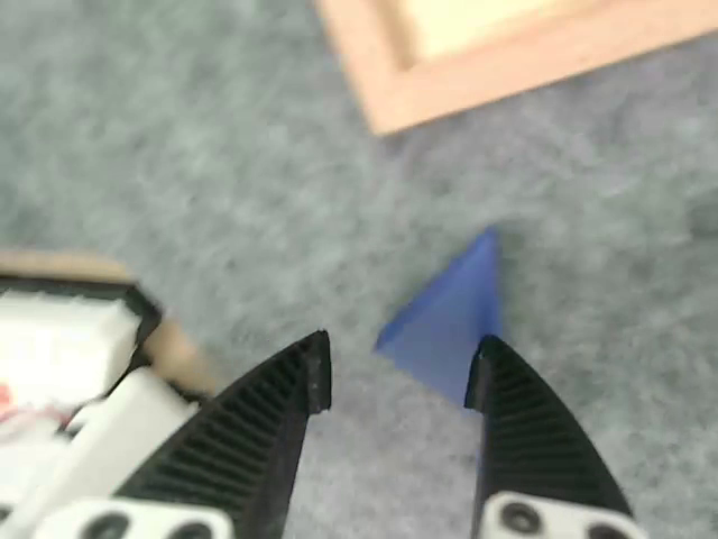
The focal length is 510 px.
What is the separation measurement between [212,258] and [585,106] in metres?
0.099

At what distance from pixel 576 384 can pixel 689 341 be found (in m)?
0.029

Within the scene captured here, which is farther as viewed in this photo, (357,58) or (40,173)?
(40,173)

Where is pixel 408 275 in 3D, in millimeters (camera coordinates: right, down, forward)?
(14, 3, 132)

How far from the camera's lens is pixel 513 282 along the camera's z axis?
4.97 inches

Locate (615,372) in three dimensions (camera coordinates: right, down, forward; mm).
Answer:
(69, 29, 134)

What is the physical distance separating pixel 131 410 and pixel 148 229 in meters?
0.058

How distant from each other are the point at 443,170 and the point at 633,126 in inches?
1.49

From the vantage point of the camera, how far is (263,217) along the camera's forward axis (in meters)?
0.131

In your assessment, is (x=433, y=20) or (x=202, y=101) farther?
(x=202, y=101)

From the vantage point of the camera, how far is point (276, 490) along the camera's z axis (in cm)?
9.1

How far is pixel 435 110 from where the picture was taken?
9.7cm

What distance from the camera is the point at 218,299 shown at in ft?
0.492

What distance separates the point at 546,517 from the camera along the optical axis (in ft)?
0.240

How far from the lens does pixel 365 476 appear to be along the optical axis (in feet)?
0.594

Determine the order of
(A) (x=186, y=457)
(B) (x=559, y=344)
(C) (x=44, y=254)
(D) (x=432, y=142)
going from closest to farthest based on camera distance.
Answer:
(A) (x=186, y=457), (D) (x=432, y=142), (B) (x=559, y=344), (C) (x=44, y=254)

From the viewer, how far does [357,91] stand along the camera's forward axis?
0.356 ft

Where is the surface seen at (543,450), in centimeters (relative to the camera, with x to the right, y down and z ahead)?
(3.3, 3.2, 8.9)

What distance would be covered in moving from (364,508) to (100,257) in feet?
0.421

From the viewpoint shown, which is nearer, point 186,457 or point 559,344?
point 186,457

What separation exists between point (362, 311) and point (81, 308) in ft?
0.279

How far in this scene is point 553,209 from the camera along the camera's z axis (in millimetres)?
114

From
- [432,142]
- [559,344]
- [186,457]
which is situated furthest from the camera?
[559,344]
